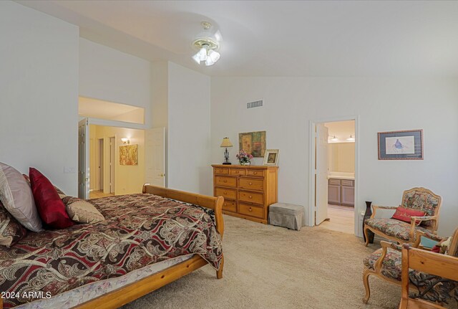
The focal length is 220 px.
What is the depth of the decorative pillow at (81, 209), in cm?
191.2
